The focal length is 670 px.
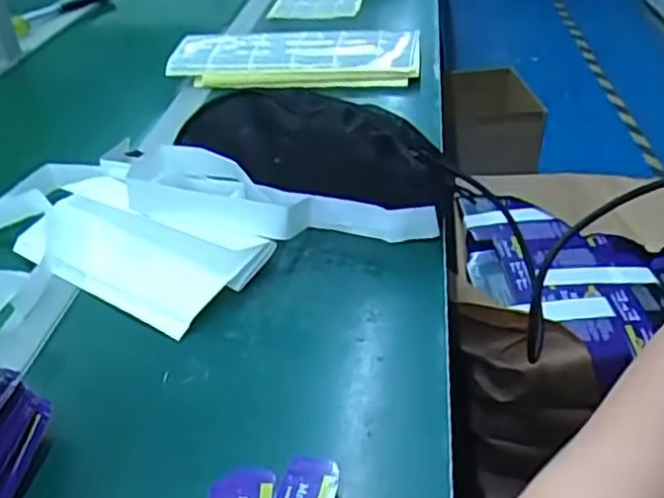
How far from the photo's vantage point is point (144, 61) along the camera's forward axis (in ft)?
3.01

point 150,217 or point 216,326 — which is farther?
point 150,217

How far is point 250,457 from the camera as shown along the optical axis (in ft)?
1.30

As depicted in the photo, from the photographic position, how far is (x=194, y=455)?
1.352ft

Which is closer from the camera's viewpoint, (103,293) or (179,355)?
(179,355)

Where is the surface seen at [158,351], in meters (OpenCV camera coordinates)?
(-0.127, 0.075, 0.487)

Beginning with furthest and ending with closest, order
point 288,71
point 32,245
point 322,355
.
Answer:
point 288,71, point 32,245, point 322,355

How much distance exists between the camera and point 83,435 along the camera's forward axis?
0.45 meters

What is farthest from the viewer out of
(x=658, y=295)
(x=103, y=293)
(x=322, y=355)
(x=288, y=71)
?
(x=288, y=71)

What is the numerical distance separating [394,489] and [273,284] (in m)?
0.21

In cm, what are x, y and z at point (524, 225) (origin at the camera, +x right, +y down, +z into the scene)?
(25.4, -3.1, 88.1)

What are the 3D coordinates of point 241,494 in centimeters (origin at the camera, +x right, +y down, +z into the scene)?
(-5.1, 13.8, 37.5)

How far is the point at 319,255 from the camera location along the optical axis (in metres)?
0.57

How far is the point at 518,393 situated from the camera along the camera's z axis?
2.337 feet

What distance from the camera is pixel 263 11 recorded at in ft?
4.21

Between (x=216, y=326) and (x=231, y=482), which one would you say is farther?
(x=216, y=326)

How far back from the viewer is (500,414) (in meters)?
0.78

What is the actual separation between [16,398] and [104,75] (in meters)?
0.65

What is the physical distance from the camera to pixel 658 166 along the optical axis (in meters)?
2.44

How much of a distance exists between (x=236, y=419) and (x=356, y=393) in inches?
3.13

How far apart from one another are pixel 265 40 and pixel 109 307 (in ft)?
1.86

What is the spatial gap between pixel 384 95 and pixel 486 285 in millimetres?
277

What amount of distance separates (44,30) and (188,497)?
95.7 centimetres
